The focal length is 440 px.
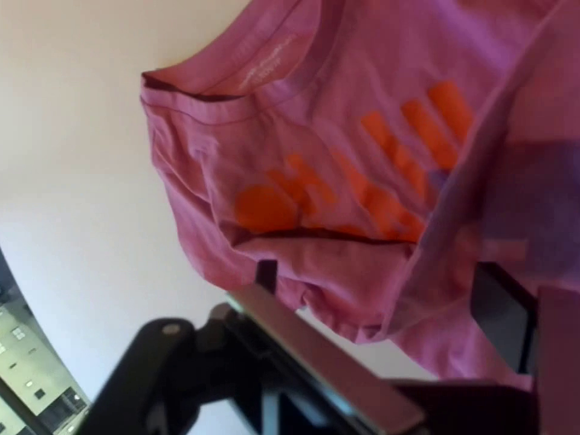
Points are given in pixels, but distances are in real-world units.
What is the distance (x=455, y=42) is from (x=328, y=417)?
154 millimetres

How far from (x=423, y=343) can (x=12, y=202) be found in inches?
16.47

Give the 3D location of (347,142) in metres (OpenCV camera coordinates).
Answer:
(0.028, -0.037, 0.217)

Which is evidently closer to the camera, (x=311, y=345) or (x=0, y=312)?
(x=311, y=345)

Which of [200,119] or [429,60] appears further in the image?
[200,119]

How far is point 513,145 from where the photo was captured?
17.6 centimetres

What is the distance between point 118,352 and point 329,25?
439 millimetres

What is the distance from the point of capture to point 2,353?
403.5 centimetres

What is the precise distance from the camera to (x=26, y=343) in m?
4.144

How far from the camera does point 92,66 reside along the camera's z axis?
292mm

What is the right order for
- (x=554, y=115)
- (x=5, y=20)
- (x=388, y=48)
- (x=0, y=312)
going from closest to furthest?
(x=554, y=115)
(x=388, y=48)
(x=5, y=20)
(x=0, y=312)

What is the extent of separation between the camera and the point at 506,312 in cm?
13.5

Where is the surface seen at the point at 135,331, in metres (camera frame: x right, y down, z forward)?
(-0.158, 0.116, 0.454)

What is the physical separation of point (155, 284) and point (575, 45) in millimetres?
341

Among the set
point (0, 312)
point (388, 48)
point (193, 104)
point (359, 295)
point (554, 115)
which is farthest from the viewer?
point (0, 312)

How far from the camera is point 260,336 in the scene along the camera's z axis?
0.107 meters

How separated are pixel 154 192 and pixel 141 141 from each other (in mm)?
40

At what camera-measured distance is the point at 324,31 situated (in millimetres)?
195

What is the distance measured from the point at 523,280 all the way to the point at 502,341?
0.210 ft

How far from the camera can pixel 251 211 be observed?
0.252 m

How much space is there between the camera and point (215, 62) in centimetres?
23.7

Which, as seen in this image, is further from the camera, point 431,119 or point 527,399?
point 431,119

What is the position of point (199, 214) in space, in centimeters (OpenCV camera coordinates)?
(-5.9, -0.2, 28.9)
